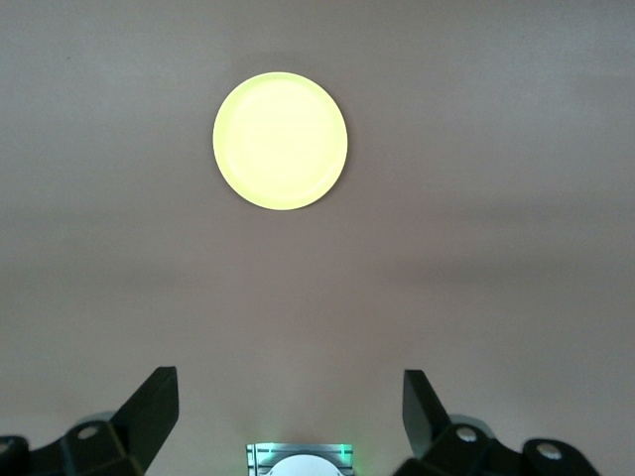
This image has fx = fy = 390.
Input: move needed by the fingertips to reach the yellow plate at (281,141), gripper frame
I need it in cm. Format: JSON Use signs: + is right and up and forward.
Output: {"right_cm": -4.0, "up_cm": 15.3, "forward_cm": 39.7}
